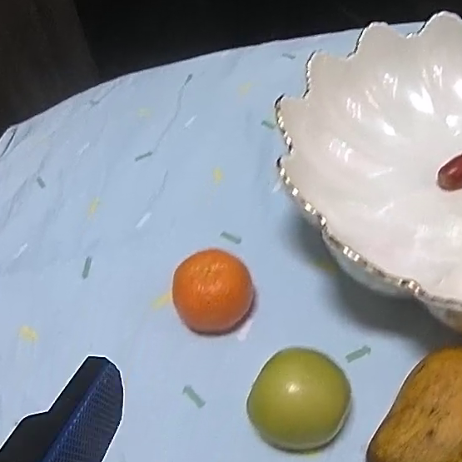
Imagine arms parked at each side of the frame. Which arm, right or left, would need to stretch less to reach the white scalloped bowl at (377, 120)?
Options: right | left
right
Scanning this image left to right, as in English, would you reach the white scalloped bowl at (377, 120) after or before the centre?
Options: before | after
after
